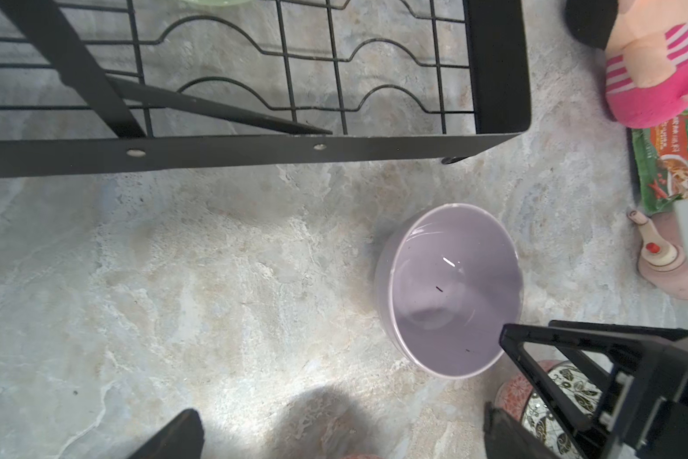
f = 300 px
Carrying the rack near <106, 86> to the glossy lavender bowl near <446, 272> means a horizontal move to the right in the frame.
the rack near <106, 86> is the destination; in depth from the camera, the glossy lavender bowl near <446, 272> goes closer
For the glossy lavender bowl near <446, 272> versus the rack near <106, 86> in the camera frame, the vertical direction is down.
